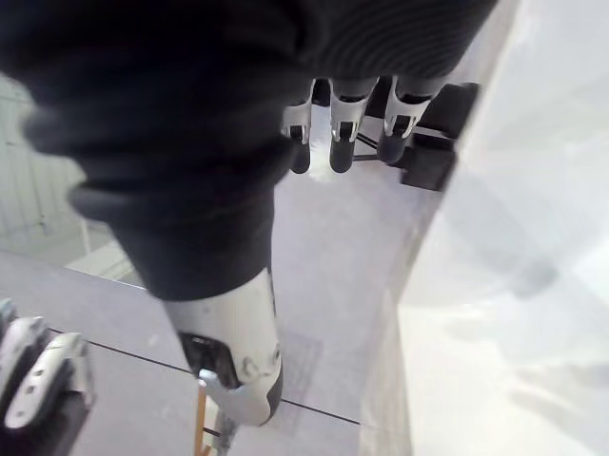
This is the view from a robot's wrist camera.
<question>How much distance separates the camera from the surface at (548,74)?</question>
<answer>23.1 cm</answer>
<question>If you measured straight from the surface at (560,186) to the surface at (244,373) with a ruler, what would you get?</question>
<answer>30.8 cm</answer>
<question>For my depth test, please say which of the surface at (299,364) and the surface at (158,395) is the farther object.</question>
<answer>the surface at (158,395)</answer>
<question>Of the surface at (501,118) and the surface at (244,373), which is a longer way from the camera?</question>
<answer>the surface at (501,118)</answer>
<question>Along the viewing direction, how far away is the surface at (321,394)?</question>
<answer>57.1 cm</answer>
<question>Let me know the depth of the surface at (560,186).</question>
<answer>24.7 cm</answer>
